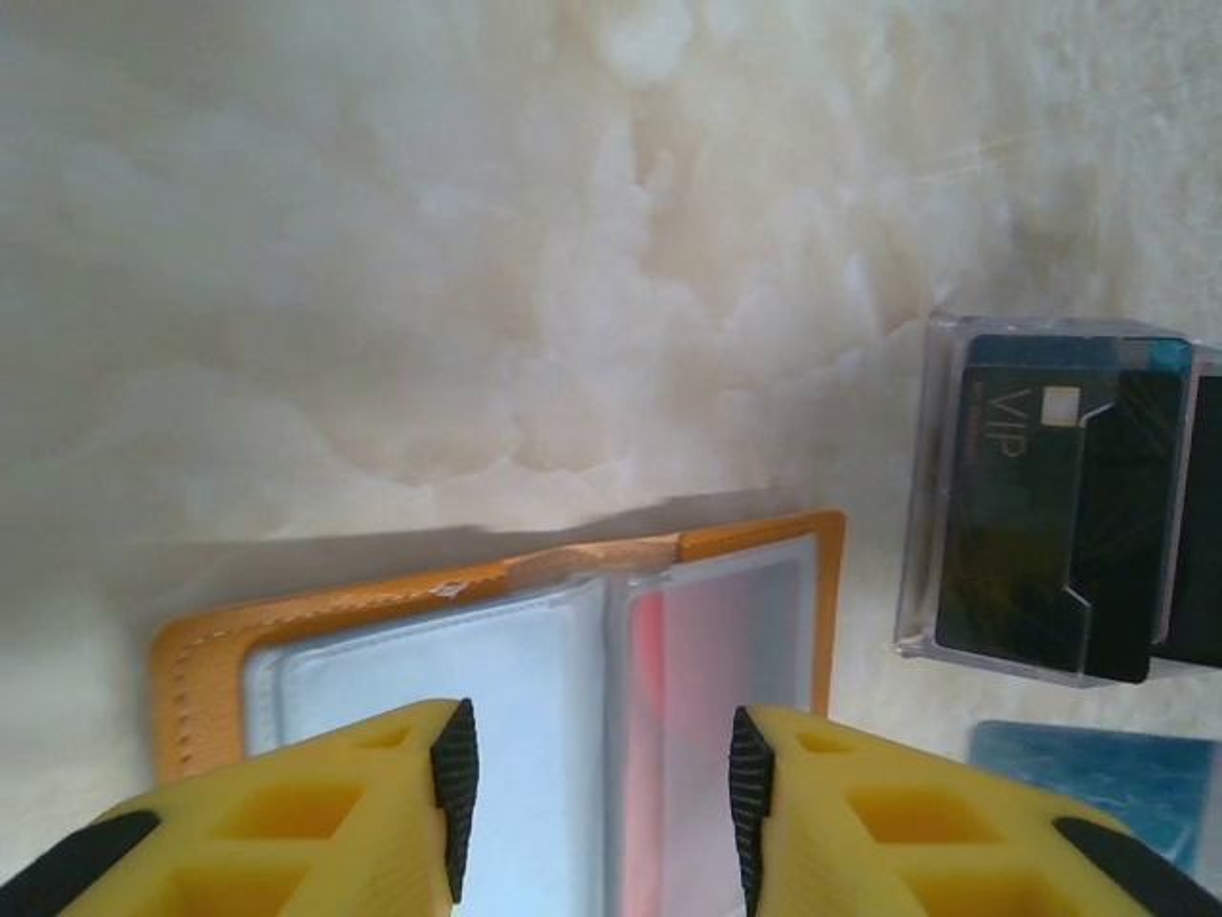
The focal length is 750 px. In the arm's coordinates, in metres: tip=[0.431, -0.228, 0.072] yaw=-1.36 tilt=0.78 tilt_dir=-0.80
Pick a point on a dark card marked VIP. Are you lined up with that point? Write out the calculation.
Dark card marked VIP: pixel (1041, 497)
Going straight down, the gripper lands at: (447, 656)
Offset right in the image ≈ 0.173 m
Offset up in the image ≈ 0.016 m
Image right, in the arm's axes = (cos(yaw), sin(yaw)) = (cos(-1.36), sin(-1.36)) = (0.209, -0.978)
Image up, in the arm's axes = (-sin(yaw), cos(yaw)) = (0.978, 0.209)
Move = offset right × image right + offset up × image up = 0.173 × (0.209, -0.978) + 0.016 × (0.978, 0.209) = (0.052, -0.166) m
Target = tip + move = (0.431, -0.228) + (0.052, -0.166) = (0.483, -0.394) m
Distance to move = √(0.052² + (-0.166)²) = 0.174 m
Lined up (within 0.02 m)? 0.174 ≥ 0.02, so no
